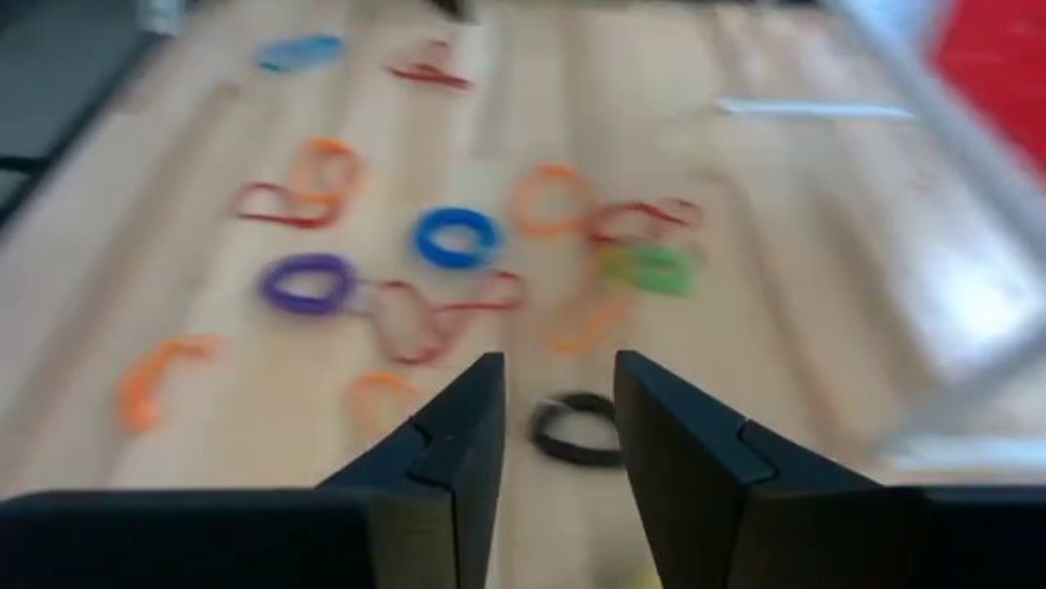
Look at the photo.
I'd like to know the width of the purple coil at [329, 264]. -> About 5.4 cm, judging by the image.
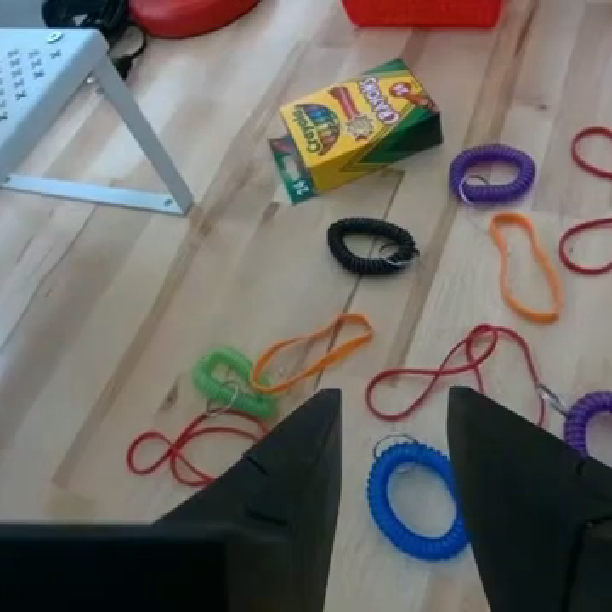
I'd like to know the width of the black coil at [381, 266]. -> About 5.5 cm, judging by the image.
